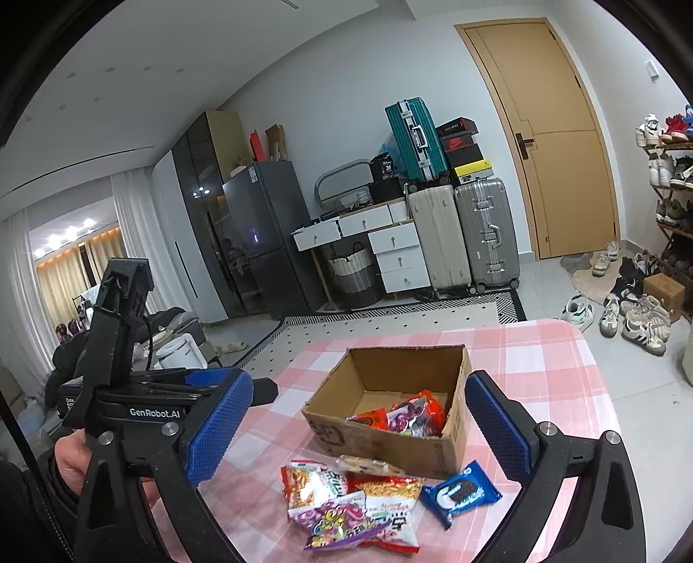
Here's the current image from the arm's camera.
[request] Is pixel column 439, row 110 nearer to the camera than pixel column 216, row 136, or the other way round?
[reply] Pixel column 439, row 110.
[request] Is pixel column 542, row 127 nearer to the camera than pixel column 355, row 110, or the other way round?
[reply] Pixel column 542, row 127.
[request] Is pixel column 483, row 273 nearer to the camera than pixel column 338, row 215, or the other way round?
[reply] Pixel column 483, row 273.
